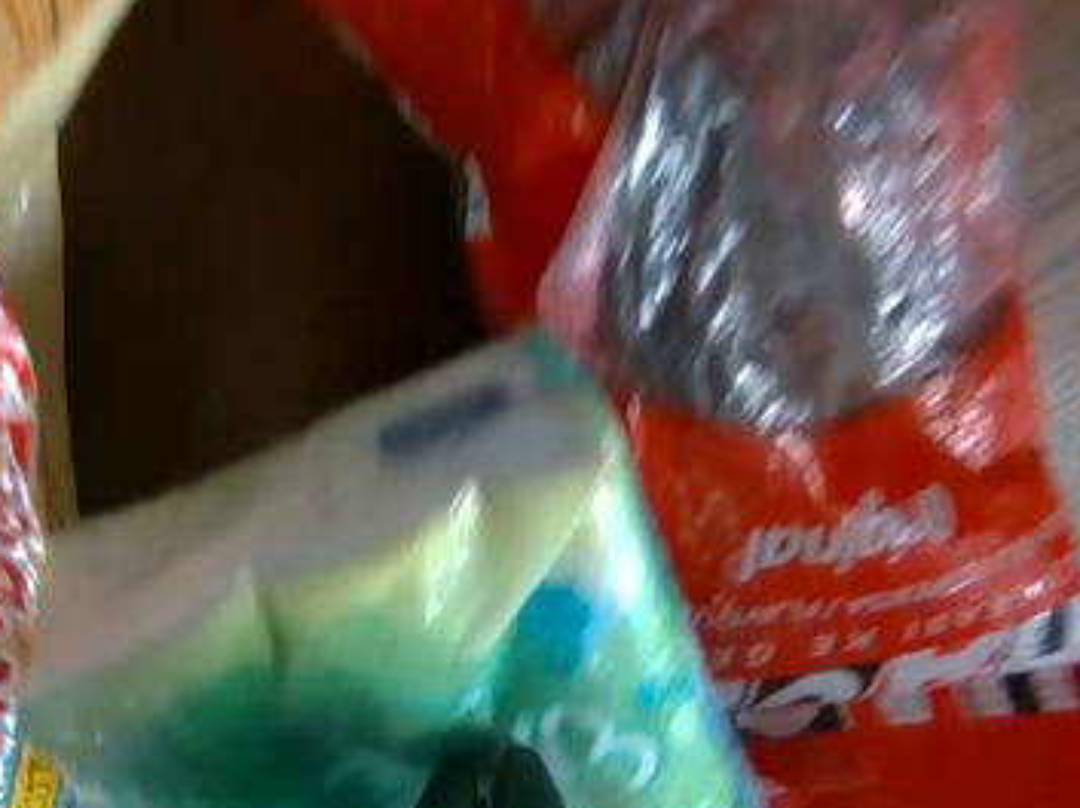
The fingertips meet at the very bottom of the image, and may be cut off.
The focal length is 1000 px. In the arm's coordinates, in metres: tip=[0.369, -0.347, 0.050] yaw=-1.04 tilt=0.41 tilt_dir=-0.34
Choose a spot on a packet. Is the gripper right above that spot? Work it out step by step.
Packet: at (396, 592)
Where the gripper would land: (372, 605)
Gap right in the image ≈ -0.011 m (measured parallel to the ground, though from here the point appears right of the landing spot)
Gap up in the image ≈ 0.025 m
Image right, in the arm's axes = (cos(yaw), sin(yaw)) = (cos(-1.04), sin(-1.04)) = (0.506, -0.862)
Image up, in the arm's axes = (-sin(yaw), cos(yaw)) = (0.862, 0.506)
Move = gap right × image right + gap up × image up = -0.011 × (0.506, -0.862) + 0.025 × (0.862, 0.506) = (0.016, 0.022) m
Goal = tip + move = (0.369, -0.347) + (0.016, 0.022) = (0.385, -0.325) m
Length of the move = √(0.016² + 0.022²) = 0.027 m
Lined up (within 0.02 m)? 0.027 ≥ 0.02, so no
